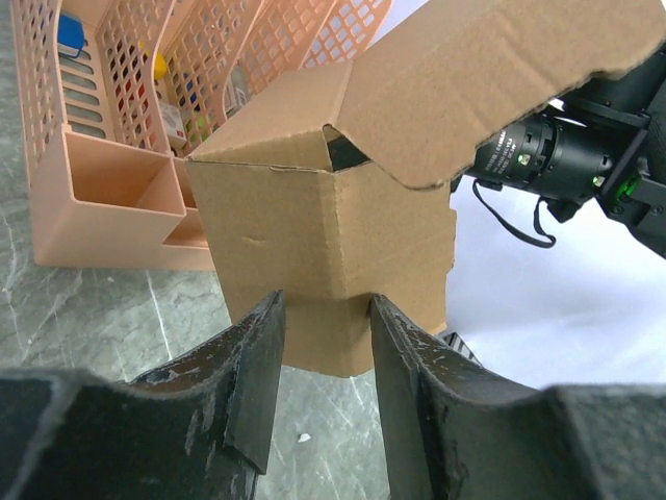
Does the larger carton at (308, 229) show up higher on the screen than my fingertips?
Yes
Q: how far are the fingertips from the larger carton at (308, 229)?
Approximately 30 mm
